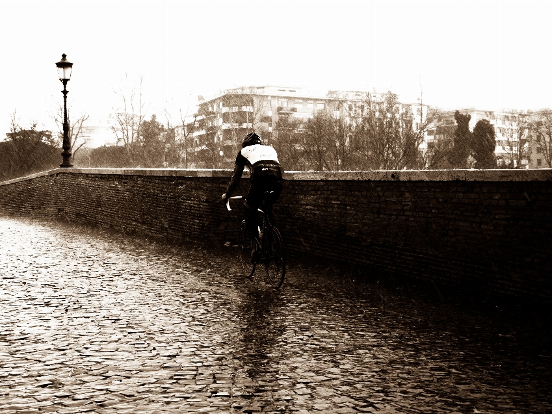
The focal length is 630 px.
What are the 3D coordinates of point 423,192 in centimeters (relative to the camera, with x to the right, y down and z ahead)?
(196, -19, 841)

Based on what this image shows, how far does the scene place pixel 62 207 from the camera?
2183cm

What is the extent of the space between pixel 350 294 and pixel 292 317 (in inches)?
56.6

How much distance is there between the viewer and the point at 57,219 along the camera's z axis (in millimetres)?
21677

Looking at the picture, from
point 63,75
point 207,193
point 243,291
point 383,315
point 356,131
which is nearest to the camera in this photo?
point 383,315

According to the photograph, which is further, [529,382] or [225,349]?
[225,349]

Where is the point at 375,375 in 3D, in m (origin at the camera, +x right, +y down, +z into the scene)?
(0.72, 1.21, 4.56)

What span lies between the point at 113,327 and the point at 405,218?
4.41m

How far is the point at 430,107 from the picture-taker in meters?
47.6

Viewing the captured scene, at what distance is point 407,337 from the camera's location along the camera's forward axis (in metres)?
5.67

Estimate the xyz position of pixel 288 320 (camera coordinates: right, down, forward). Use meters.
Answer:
(0.12, 1.14, 6.35)

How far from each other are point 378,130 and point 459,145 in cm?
892

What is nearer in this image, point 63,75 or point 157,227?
point 157,227

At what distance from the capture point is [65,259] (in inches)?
431

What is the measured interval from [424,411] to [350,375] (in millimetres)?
807

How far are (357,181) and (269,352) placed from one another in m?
4.97

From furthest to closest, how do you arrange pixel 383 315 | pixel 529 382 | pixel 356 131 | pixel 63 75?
pixel 356 131, pixel 63 75, pixel 383 315, pixel 529 382

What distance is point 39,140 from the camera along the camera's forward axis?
6347cm

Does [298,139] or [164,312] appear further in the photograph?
[298,139]

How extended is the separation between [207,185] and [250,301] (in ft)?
20.9

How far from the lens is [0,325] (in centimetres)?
604

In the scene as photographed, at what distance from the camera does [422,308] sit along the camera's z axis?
6927 mm

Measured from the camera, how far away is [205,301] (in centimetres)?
726
